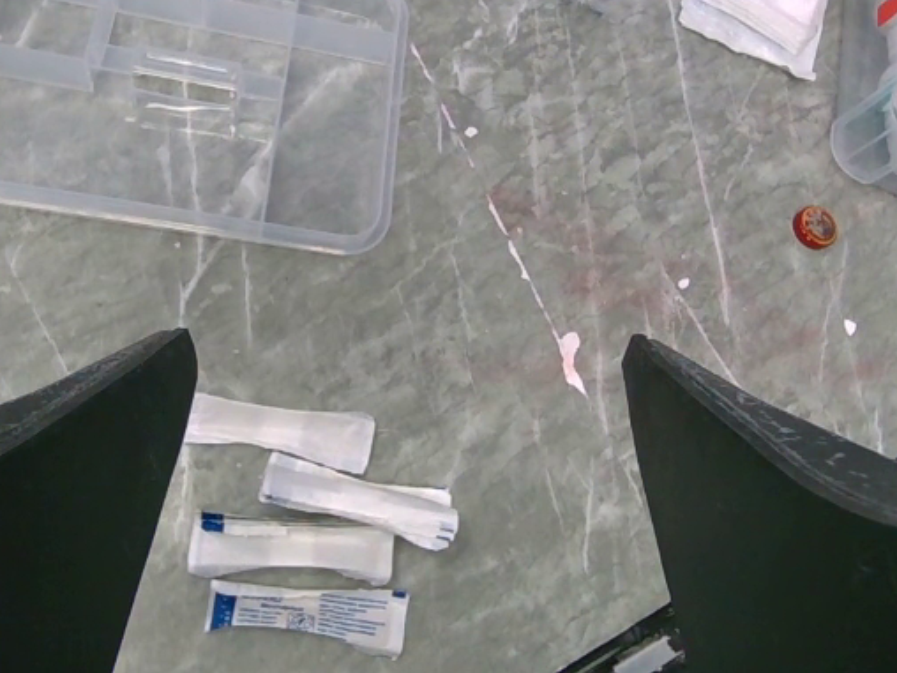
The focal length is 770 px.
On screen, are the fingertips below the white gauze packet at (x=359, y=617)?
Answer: No.
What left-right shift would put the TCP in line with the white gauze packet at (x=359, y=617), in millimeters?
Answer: Should be 27 mm to the left.
